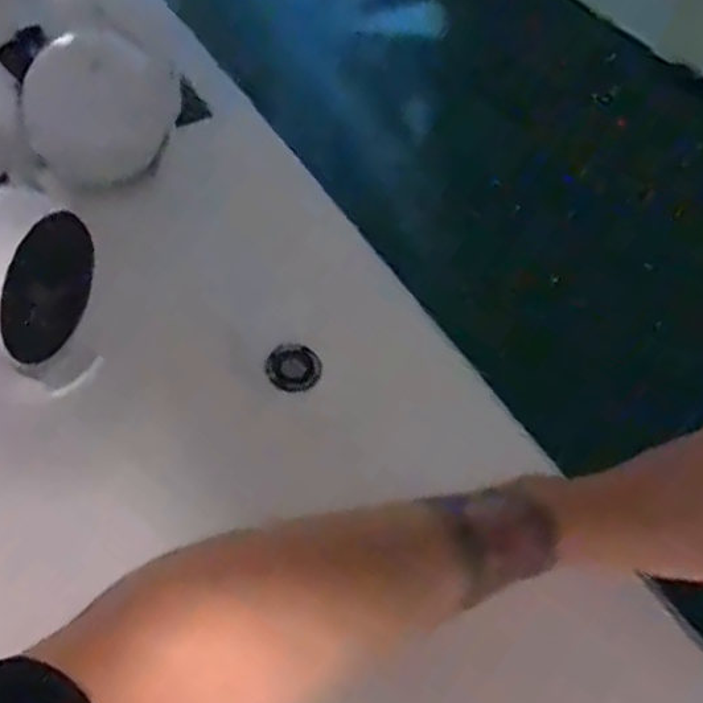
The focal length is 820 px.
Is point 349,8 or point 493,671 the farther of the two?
point 349,8

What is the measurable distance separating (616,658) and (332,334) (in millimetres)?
342

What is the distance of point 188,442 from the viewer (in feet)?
2.189

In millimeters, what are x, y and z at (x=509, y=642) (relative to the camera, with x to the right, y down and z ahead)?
(97, 182, 516)

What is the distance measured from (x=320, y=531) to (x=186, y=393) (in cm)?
35.1

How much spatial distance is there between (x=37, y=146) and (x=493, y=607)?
1.690 ft

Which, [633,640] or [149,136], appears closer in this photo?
[633,640]

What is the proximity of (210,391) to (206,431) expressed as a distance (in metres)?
0.034

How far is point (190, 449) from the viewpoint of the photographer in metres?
0.669

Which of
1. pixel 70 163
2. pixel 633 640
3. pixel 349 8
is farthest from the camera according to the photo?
pixel 349 8

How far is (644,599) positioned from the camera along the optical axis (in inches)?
19.71

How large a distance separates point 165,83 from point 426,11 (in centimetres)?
69.2

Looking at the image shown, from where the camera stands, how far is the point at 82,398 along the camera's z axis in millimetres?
592

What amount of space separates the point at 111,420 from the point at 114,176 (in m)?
0.236

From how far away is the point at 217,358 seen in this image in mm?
671

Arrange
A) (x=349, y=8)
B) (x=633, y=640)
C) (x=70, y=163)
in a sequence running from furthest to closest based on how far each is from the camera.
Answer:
1. (x=349, y=8)
2. (x=70, y=163)
3. (x=633, y=640)

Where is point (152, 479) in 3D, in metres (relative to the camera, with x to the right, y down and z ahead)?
(-0.162, 0.104, 0.650)

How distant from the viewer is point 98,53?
2.204 feet

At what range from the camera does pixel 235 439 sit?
0.690 m

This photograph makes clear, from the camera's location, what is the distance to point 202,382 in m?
0.666

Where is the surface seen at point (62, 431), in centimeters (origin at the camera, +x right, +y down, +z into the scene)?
(-21.4, 5.9, 58.8)

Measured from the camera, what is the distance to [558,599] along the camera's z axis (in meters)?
0.516

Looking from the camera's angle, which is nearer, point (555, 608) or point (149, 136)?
point (555, 608)
